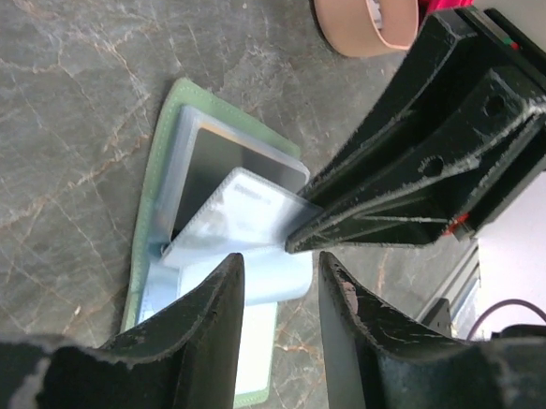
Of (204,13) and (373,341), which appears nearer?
(373,341)

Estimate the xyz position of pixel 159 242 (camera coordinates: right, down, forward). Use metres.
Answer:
(-0.052, 0.018, 0.188)

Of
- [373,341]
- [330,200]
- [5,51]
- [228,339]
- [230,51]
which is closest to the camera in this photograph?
[373,341]

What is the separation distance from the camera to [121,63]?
0.18 m

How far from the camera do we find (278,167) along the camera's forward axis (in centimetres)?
24.2

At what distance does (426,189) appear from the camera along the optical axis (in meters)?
0.20

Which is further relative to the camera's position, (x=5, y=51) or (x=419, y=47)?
(x=419, y=47)

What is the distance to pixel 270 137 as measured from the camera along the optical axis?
25.3 cm

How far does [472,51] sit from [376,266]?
24.0cm

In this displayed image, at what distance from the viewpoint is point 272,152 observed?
24.1cm

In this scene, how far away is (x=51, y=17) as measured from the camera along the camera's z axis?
0.508 ft

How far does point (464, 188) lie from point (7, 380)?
0.18 metres

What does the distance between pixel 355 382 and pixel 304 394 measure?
236 mm

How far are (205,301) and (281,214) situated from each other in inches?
3.93

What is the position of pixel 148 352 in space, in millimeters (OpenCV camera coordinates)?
(-20, 24, 66)

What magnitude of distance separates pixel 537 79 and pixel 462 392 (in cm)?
14.3

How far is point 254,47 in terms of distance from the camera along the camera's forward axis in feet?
0.80

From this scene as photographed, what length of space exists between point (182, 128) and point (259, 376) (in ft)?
0.50

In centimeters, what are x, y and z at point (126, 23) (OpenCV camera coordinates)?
(-6.4, -7.9, 17.9)

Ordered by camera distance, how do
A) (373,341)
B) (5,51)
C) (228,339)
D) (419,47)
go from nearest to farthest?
1. (373,341)
2. (228,339)
3. (5,51)
4. (419,47)

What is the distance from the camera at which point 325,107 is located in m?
0.30

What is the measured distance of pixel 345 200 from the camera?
0.19 m
